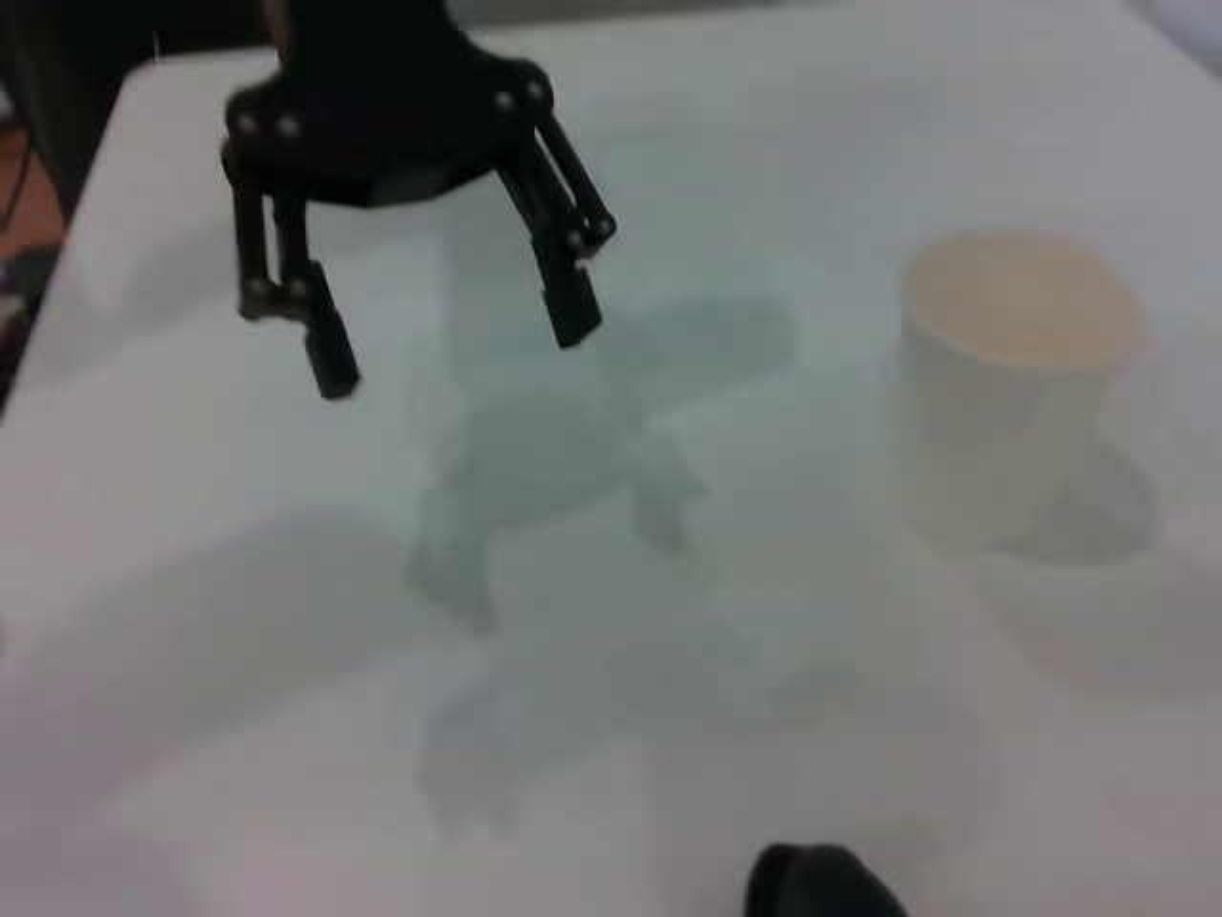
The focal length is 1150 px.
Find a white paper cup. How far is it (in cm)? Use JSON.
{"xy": [974, 447], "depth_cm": 36.9}
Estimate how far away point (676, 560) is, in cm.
39.8
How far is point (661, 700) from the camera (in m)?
0.356
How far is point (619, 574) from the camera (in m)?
0.393
